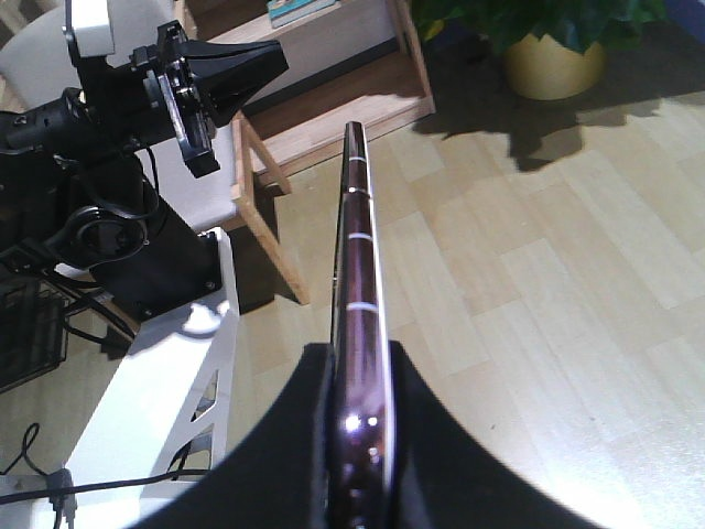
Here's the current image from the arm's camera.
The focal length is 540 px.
the point at (122, 453) camera range - 49 cm
depth reading for the point at (353, 34) - 184 cm
lens-to-point at (278, 215) distance - 173 cm
the point at (391, 174) depth from viewpoint - 169 cm
